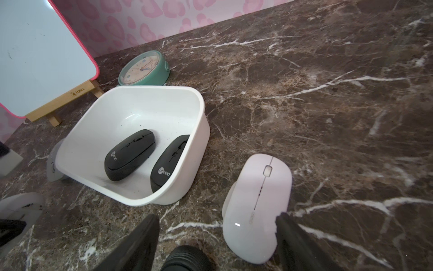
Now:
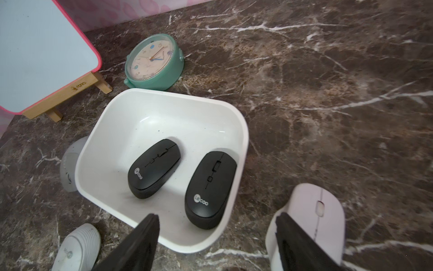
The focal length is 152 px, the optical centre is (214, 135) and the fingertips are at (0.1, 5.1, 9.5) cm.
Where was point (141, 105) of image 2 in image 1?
[125, 102]
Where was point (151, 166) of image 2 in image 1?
[126, 149]
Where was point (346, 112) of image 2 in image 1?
[298, 97]
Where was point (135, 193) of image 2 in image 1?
[109, 175]
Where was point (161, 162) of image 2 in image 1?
[135, 146]
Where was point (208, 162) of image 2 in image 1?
[176, 143]
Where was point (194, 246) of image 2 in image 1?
[144, 198]
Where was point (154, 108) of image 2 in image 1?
[136, 105]
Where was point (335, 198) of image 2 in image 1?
[285, 166]
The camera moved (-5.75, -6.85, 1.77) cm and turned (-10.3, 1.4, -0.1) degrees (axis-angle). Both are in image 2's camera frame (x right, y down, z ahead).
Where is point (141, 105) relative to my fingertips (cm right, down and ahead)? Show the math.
Same point in image 1: (125, 102)
Lens distortion: small
With the camera's turn undone = (125, 102) rotated by (10.3, -1.4, 0.1) degrees = (115, 71)
Parallax in y = 71 - 105 = -34 px
Pixels from centre = 71 - 135 = -64 px
Depth = (focal length * move down - pixels from centre * move ahead) / parallax = (152 * (-6.85) - (-64) * 1.77) / (-34) = (-1041.2 - (-113.28)) / (-34) = -927.92 / (-34) = 27.3 cm
Right of the camera ≈ -13.2 cm
Down from the camera ≈ -5.1 cm
From the fingertips = (right, down, depth) - fingertips = (-13.2, -5.1, 27.3) - (0.1, 5.1, 9.5) = (-13.3, -10.2, 17.8) cm
Between the fingers? no
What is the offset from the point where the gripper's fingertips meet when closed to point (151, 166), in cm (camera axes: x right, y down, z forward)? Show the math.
Same point in image 1: (126, 149)
Lens distortion: small
With the camera's turn undone = (126, 149) rotated by (10.3, -1.4, 0.1) degrees = (121, 121)
Parallax in y = 121 - 166 = -45 px
Pixels from centre = 121 - 135 = -14 px
Depth = (focal length * move down - pixels from centre * move ahead) / parallax = (152 * (-6.85) - (-14) * 1.77) / (-45) = (-1041.2 - (-24.78)) / (-45) = -1016.42 / (-45) = 22.6 cm
Right of the camera ≈ -9.4 cm
Down from the camera ≈ 4.2 cm
From the fingertips = (right, down, depth) - fingertips = (-9.4, 4.2, 22.6) - (0.1, 5.1, 9.5) = (-9.5, -0.9, 13.1) cm
Between the fingers? no
